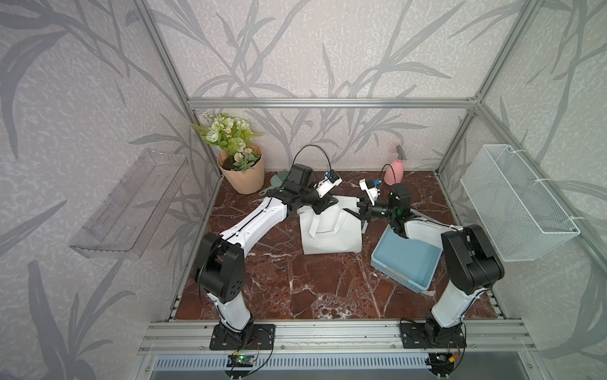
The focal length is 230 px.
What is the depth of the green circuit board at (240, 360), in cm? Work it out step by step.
Actual span ≈ 7.7 cm
Edges: (227, 360), (253, 360)
Apparent span = 253 - 227 = 26 px
Depth = focal length * actual span / apparent span = 230 * 7.7 / 26 = 68.1 cm
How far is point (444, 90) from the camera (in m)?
0.952
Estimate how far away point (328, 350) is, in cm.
73.9
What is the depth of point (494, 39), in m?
0.808
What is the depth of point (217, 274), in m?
0.481
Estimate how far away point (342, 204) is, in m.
0.830
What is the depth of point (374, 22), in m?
0.769
